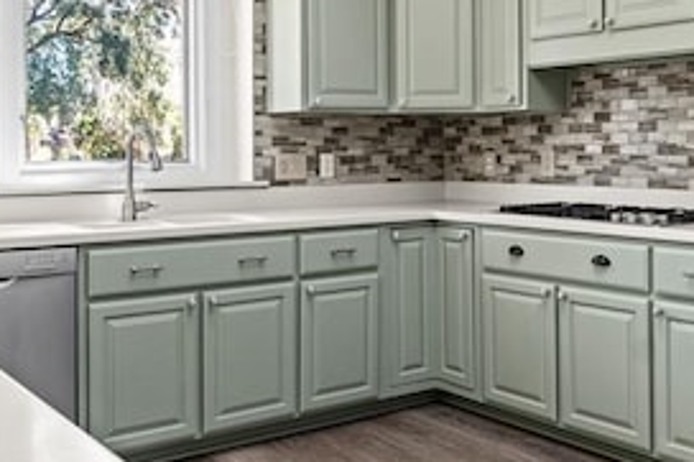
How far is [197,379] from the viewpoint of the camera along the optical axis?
11.3ft

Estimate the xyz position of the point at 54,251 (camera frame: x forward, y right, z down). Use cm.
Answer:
(309, -95, 6)

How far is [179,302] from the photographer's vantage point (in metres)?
3.36

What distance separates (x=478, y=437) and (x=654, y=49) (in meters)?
1.62

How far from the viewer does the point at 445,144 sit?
4.78 m

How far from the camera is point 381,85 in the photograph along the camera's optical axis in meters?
4.19

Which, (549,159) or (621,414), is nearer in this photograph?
(621,414)

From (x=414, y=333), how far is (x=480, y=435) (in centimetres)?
51

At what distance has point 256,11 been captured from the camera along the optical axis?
412cm

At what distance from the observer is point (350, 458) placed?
3.45m

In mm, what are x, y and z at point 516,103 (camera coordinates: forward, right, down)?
(3969, 735, -553)

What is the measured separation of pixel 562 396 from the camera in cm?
347

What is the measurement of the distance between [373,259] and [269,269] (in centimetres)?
49

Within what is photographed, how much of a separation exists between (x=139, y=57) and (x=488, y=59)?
60.0 inches

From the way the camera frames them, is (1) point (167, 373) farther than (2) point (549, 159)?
No

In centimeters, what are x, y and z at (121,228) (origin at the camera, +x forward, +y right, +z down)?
(327, -78, -1)

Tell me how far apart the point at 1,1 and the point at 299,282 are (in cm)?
157

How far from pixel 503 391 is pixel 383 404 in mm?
538

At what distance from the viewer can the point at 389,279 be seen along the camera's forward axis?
3.88m

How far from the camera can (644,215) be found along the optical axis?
344cm
